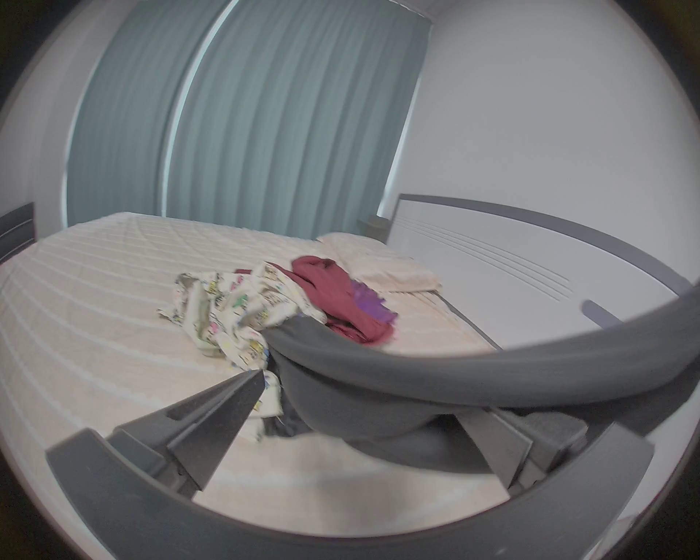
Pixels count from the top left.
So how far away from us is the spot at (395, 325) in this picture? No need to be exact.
That's 54 cm.

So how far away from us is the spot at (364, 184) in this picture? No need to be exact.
That's 149 cm.

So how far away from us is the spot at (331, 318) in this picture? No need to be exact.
That's 40 cm.

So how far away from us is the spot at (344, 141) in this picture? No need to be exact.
That's 128 cm.

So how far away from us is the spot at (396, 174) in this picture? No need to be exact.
That's 138 cm.

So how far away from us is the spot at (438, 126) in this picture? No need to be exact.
That's 90 cm.

